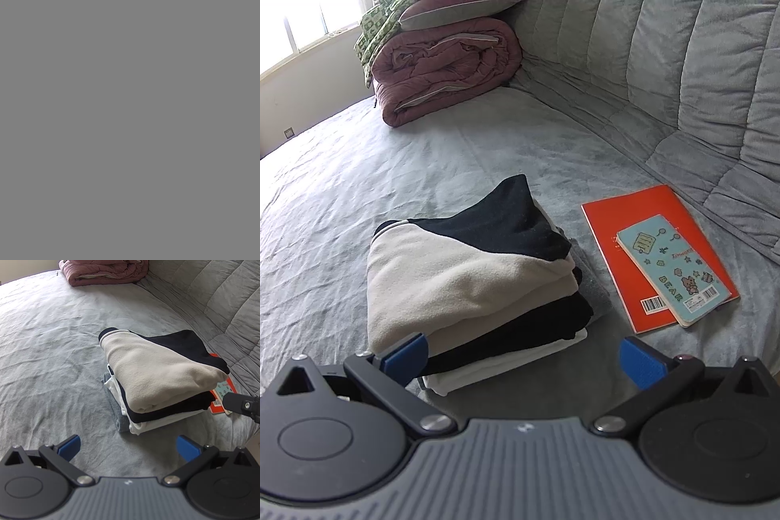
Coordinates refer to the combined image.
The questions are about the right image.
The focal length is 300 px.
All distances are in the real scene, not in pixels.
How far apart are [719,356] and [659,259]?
0.150 m

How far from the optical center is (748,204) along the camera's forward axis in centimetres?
33.4

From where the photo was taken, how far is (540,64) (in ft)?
2.531

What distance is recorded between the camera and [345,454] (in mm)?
40

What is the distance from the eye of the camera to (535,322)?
257 mm

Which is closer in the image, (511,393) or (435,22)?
(511,393)

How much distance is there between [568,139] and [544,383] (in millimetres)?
482

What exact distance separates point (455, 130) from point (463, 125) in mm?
28

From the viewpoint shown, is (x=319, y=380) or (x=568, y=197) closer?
(x=319, y=380)

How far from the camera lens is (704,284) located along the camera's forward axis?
0.325 meters

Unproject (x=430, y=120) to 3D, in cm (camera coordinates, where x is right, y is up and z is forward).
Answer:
(-27.2, 42.4, 80.7)

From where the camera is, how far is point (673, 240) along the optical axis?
0.377 metres

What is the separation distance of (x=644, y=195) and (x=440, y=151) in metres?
0.466

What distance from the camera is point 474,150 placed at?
24.69 inches

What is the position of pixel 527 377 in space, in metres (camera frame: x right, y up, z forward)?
(0.008, -0.127, 0.303)

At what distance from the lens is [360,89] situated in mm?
1872

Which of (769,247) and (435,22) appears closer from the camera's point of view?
(769,247)
